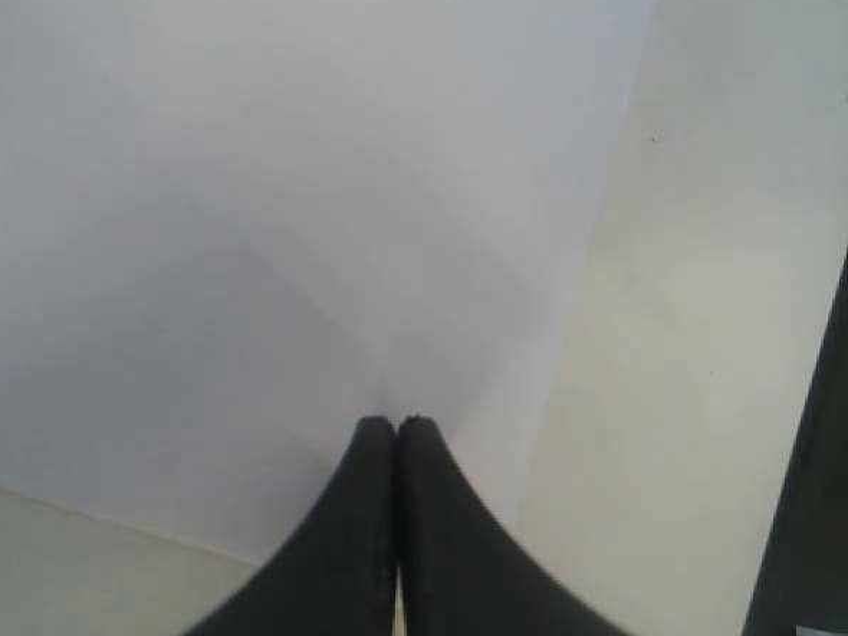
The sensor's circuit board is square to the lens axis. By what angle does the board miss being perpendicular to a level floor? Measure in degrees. 54
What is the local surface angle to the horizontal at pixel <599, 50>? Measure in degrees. 0
